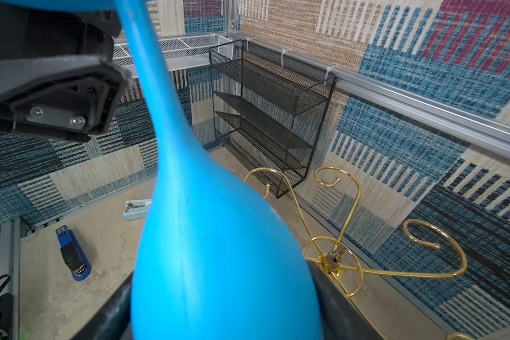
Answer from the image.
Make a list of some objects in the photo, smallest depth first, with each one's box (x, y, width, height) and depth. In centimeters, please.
1. blue stapler: [56, 225, 35, 56]; 47.7 cm
2. white wire shelf: [113, 33, 118, 45]; 58.2 cm

